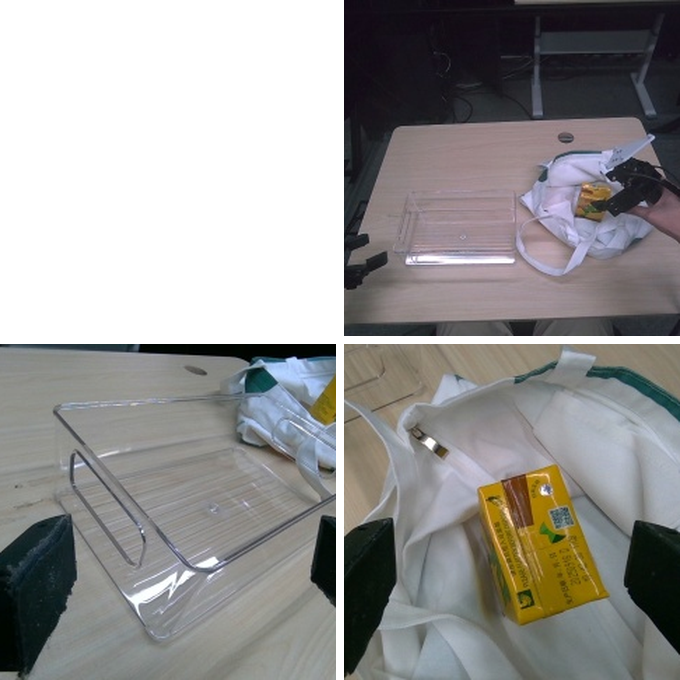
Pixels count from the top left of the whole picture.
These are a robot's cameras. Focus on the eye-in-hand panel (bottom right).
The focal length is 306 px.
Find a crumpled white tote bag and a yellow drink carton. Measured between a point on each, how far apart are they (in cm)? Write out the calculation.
Crumpled white tote bag: at (633, 449), depth ≈ 23.0 cm
Yellow drink carton: at (539, 544), depth ≈ 13.1 cm
Offset across the image ≈ 10.9 cm
Depth offset = 23.0 - 13.1 = 9.9 cm
Distance = sqrt(offset across the image^2 + depth offset^2) = sqrt(10.9^2 + 9.9^2) = 14.7 cm
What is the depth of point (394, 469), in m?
0.182
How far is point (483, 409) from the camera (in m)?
0.254
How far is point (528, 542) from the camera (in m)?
0.132
